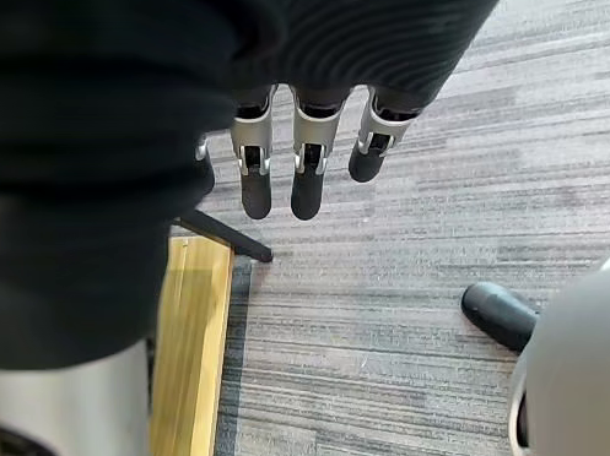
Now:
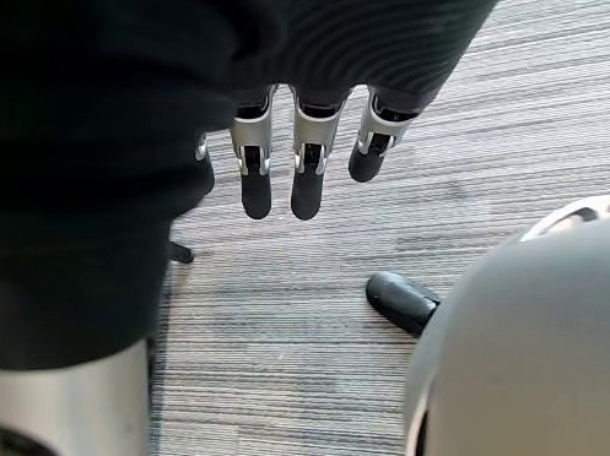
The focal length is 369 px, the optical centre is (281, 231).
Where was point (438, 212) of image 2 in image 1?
[549, 220]
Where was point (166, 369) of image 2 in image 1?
[243, 367]
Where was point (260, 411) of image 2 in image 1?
[340, 418]
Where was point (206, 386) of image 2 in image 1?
[284, 387]
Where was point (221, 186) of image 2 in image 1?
hidden
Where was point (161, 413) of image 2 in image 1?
[237, 410]
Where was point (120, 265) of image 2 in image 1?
on the gripper
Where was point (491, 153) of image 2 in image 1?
out of view
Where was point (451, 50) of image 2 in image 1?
on the gripper
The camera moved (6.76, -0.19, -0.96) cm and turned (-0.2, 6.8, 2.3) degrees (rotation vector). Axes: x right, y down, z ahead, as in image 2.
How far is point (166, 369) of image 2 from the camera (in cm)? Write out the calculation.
In image 1: (243, 367)
Lens distortion: small
Corrected for the turn = (243, 367) rotated by (0.2, -6.8, -2.3) degrees = (204, 370)
Parallax in x = 204 - 166 = 38 px
Pixels from centre = 204 - 281 = -77 px
Depth = (focal length * move right - pixels from centre * move ahead) / parallax = (369 * 6.76 - (-77) * (-0.96)) / 38 = (2494.44 - 73.92) / 38 = 2420.52 / 38 = 63.7 cm
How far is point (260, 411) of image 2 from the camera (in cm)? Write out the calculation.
In image 1: (340, 418)
Lens distortion: small
Corrected for the turn = (340, 418) rotated by (0.2, -6.8, -2.3) degrees = (303, 412)
Parallax in x = 303 - 260 = 43 px
Pixels from centre = 303 - 281 = 22 px
Depth = (focal length * move right - pixels from centre * move ahead) / parallax = (369 * 6.76 - 22 * (-0.96)) / 43 = (2494.44 - (-21.12)) / 43 = 2515.56 / 43 = 58.5 cm
